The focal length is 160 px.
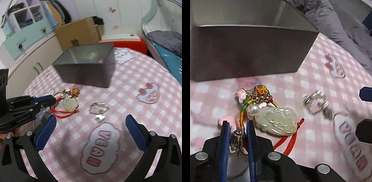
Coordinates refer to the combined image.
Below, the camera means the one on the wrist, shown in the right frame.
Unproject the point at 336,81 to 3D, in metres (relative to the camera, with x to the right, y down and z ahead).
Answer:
(0.091, -0.014, 0.250)

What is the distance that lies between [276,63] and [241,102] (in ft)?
0.21

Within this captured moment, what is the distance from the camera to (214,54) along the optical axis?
13.2 centimetres

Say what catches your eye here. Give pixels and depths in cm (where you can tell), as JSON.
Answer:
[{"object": "grey duvet", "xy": [315, 3], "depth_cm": 99.5}, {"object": "pale jade pendant", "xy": [276, 121], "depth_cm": 14.8}, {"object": "grey metal box", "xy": [247, 40], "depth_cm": 13.7}, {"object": "multicoloured charm bracelet", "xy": [255, 99]}]

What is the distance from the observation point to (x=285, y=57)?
184 millimetres

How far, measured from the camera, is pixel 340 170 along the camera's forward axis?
153 mm

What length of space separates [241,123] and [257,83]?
56 mm

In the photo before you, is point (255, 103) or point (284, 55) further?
point (284, 55)

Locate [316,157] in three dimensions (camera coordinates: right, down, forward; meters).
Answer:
(0.039, 0.066, 0.152)

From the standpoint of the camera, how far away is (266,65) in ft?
0.59

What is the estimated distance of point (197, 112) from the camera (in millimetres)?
130

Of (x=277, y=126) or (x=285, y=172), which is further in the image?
(x=277, y=126)

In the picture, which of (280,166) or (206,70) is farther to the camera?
(206,70)

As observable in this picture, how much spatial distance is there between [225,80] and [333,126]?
138 mm

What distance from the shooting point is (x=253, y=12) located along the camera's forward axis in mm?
214

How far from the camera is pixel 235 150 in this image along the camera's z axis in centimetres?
12.2

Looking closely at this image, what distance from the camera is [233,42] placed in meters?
0.13

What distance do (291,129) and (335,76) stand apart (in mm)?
150
